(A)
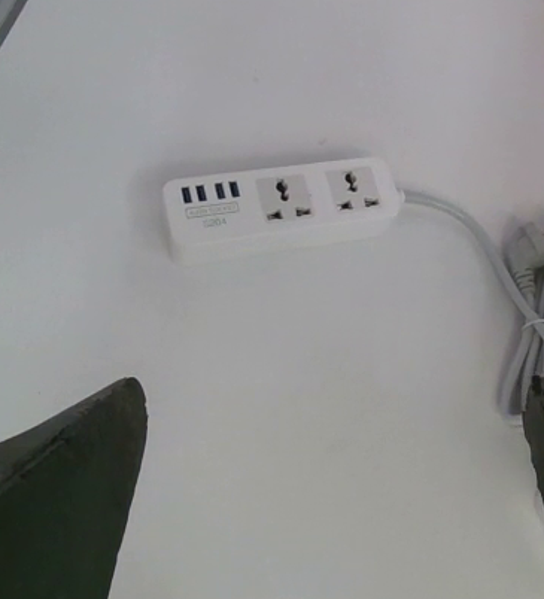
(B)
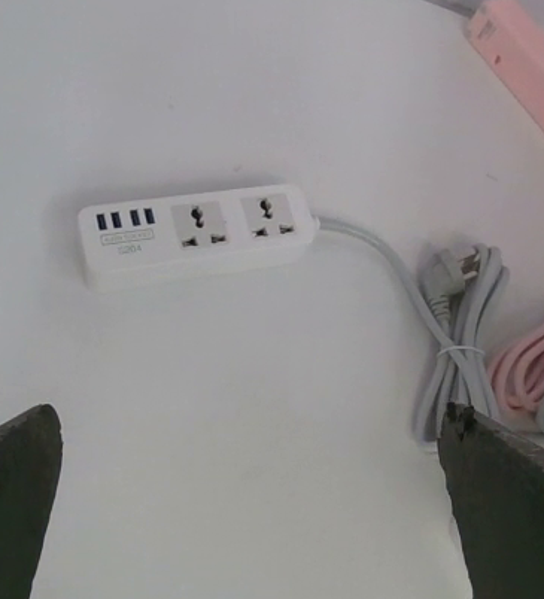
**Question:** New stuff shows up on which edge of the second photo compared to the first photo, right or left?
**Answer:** right

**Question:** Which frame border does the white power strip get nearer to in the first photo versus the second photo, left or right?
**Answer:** right

